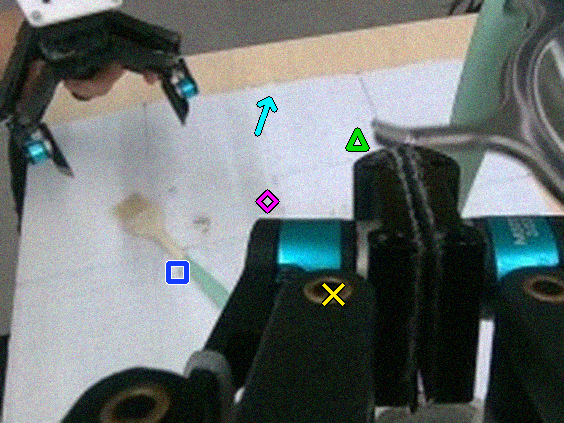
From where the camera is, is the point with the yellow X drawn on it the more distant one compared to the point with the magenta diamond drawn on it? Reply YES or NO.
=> NO
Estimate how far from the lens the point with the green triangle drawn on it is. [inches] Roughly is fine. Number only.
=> 24
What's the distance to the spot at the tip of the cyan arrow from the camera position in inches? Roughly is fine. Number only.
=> 26
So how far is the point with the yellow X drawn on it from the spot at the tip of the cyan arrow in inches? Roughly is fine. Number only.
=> 24
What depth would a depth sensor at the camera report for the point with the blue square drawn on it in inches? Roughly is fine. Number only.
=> 21
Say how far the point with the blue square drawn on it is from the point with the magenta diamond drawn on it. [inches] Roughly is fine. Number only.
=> 4
